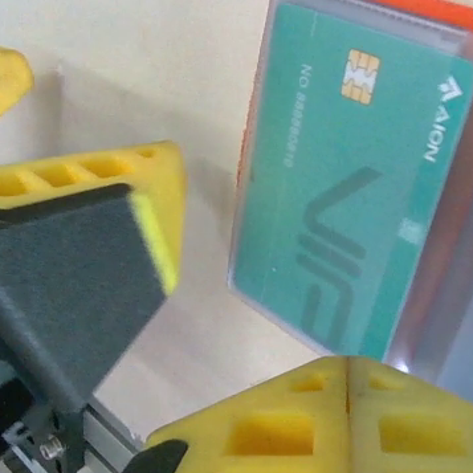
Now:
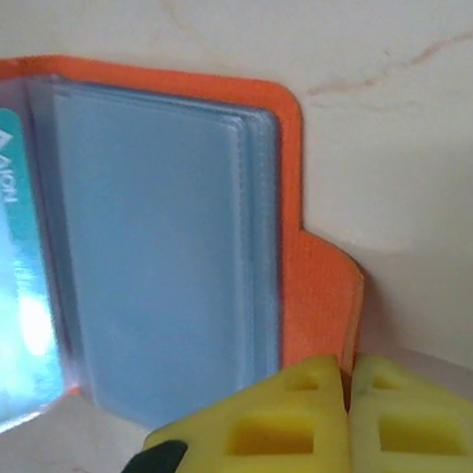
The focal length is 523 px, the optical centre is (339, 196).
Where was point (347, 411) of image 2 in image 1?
on the gripper
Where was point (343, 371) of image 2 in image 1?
on the gripper
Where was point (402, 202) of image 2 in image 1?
out of view
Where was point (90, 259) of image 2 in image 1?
out of view
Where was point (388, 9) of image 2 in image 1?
out of view
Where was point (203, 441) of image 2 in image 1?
on the gripper
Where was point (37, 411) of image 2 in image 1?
hidden
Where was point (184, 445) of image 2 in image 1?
on the gripper
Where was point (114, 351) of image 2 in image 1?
out of view
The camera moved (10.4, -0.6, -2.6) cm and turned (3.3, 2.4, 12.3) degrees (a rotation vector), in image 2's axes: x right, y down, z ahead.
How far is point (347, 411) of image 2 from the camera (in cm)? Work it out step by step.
Same point in image 1: it moves with the camera, so can't triangulate
Depth ≈ 7.2 cm
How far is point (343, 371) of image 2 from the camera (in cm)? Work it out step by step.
Same point in image 1: it moves with the camera, so can't triangulate
Depth ≈ 8.4 cm
